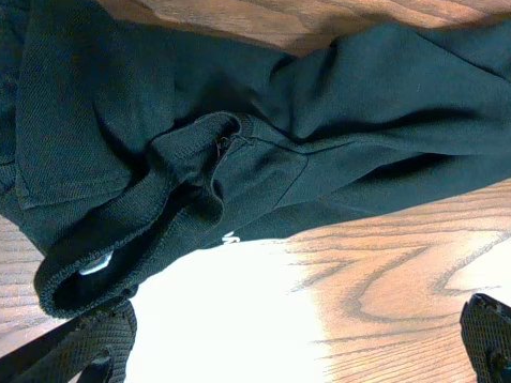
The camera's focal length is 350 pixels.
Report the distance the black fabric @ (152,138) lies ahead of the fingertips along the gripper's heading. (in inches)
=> The black fabric @ (152,138): 4.5 inches.
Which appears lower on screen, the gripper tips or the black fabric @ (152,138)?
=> The gripper tips are lower in the image.
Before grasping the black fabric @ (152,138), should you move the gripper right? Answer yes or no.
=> no
